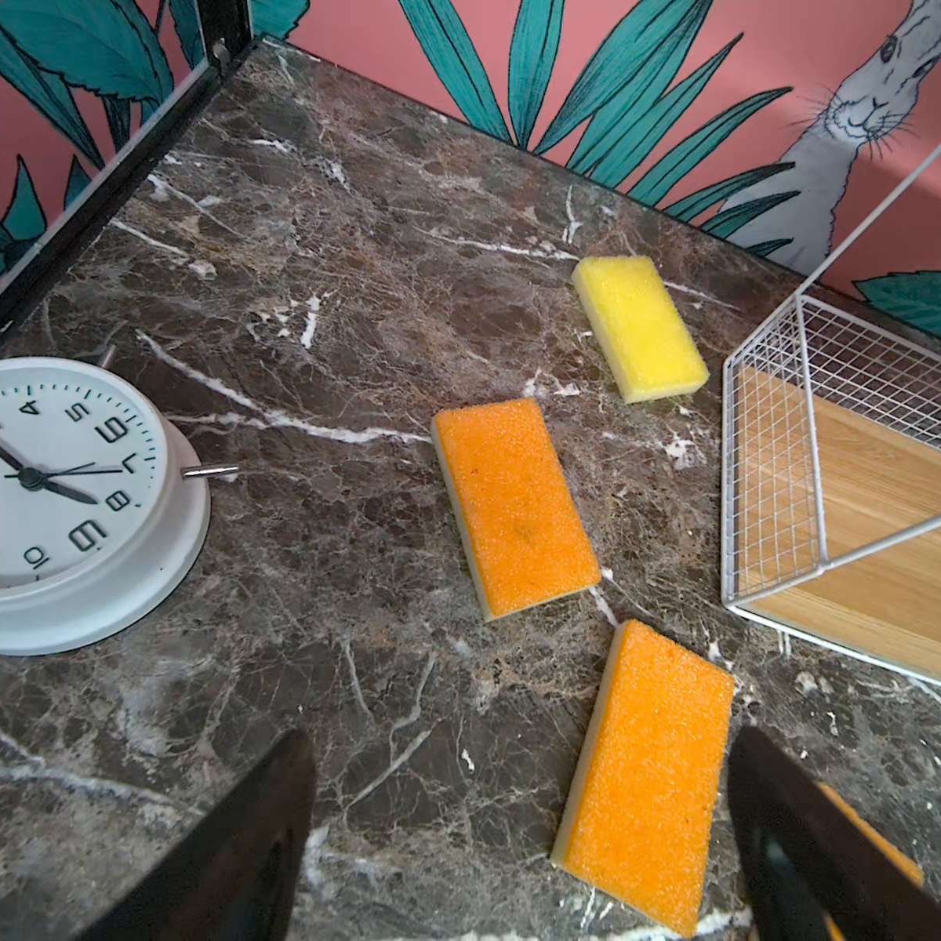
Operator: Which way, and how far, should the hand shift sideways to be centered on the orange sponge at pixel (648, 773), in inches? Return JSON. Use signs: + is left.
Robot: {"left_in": -2.5}
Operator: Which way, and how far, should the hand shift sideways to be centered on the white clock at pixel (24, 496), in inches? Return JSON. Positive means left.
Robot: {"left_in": 7.8}
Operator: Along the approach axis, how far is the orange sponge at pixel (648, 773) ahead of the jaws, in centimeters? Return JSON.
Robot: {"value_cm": 10.5}
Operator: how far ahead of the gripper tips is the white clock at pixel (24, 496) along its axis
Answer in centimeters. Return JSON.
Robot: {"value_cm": 12.0}
